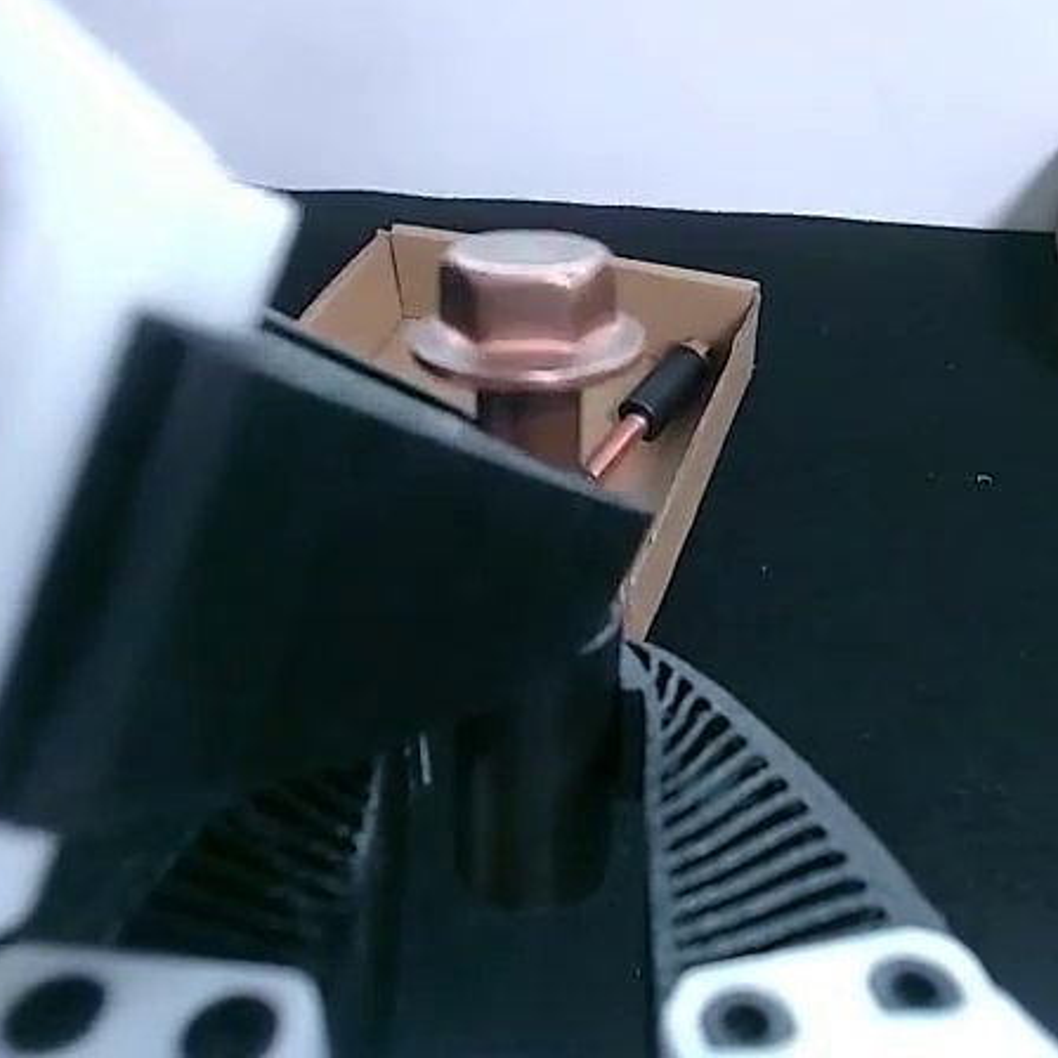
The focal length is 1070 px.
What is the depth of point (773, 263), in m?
0.486
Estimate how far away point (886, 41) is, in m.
0.440
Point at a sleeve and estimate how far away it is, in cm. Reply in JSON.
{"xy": [532, 808], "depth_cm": 12.0}
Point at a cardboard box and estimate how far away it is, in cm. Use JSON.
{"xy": [697, 466], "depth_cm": 36.6}
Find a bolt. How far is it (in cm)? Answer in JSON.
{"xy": [518, 317], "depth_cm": 9.8}
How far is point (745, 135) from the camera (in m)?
0.479
